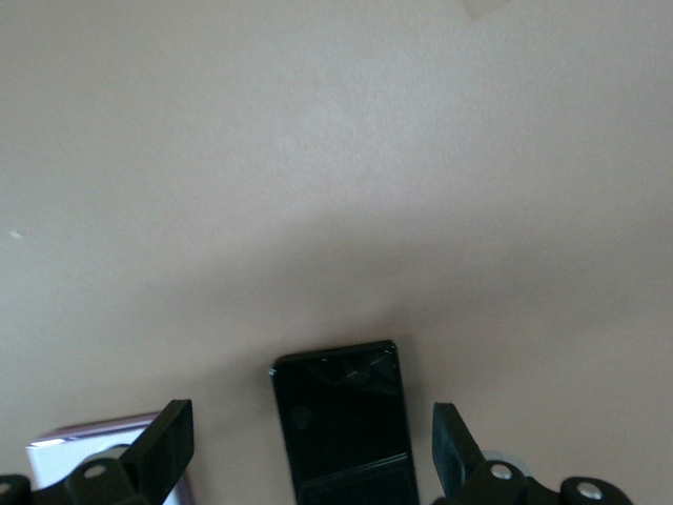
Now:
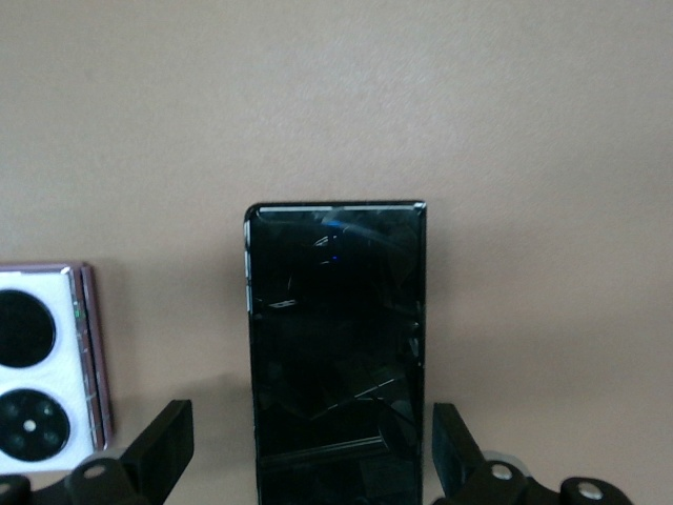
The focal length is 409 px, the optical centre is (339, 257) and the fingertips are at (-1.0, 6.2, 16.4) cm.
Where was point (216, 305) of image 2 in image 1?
[258, 434]
